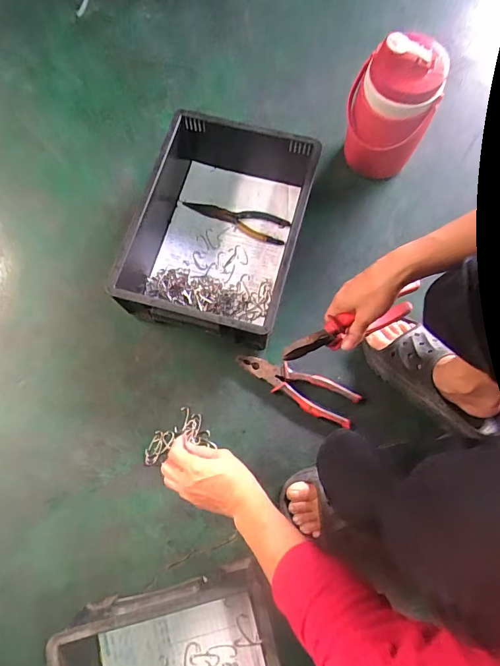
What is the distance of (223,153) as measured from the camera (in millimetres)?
733

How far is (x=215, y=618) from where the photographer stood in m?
0.59

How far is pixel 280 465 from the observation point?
64.4 centimetres

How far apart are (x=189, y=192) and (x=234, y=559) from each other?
0.60 m

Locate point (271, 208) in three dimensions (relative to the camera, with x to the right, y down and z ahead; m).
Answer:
(0.038, -0.222, 0.762)

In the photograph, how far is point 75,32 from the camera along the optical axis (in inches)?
33.95

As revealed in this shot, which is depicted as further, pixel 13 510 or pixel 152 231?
pixel 152 231

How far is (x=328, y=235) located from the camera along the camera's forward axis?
769 mm

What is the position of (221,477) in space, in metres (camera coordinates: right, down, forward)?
(-0.033, 0.166, 0.489)

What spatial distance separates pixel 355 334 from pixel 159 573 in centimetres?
44.0

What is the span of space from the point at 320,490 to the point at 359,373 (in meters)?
0.20

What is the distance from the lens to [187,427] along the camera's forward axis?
0.66 meters

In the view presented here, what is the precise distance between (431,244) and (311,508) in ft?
1.26

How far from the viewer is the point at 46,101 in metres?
0.84

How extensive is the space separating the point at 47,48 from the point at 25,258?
47.3cm

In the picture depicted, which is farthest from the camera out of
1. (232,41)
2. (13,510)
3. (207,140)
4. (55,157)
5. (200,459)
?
(232,41)

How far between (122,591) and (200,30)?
1045 mm

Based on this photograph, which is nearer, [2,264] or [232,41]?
[2,264]

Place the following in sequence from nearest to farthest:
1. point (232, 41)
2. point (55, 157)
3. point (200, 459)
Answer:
point (200, 459)
point (55, 157)
point (232, 41)

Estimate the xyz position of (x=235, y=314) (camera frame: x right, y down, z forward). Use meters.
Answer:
(-0.025, -0.030, 0.712)

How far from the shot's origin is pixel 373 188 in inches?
31.39

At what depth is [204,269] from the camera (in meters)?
0.74
